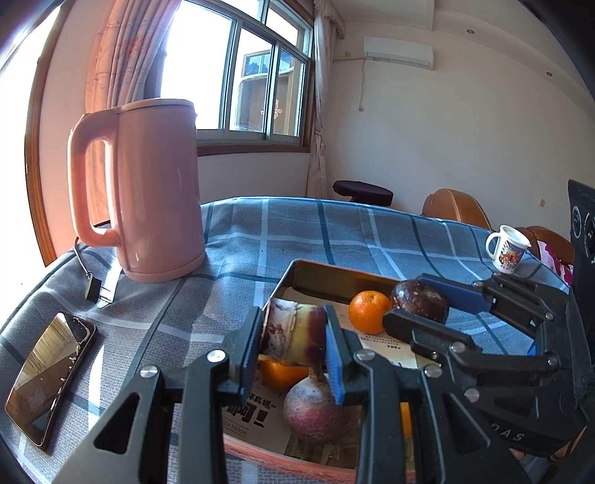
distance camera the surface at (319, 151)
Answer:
2254 mm.
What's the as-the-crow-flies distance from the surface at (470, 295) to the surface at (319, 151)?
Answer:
2434 mm.
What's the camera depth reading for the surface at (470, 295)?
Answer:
111 mm.
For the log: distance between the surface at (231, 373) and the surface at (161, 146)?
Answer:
251 mm.
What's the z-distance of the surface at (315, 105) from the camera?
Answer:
1999 mm.
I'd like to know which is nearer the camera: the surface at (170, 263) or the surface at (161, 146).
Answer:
The surface at (161, 146).
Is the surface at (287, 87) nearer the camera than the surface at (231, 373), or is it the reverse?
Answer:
The surface at (231, 373).
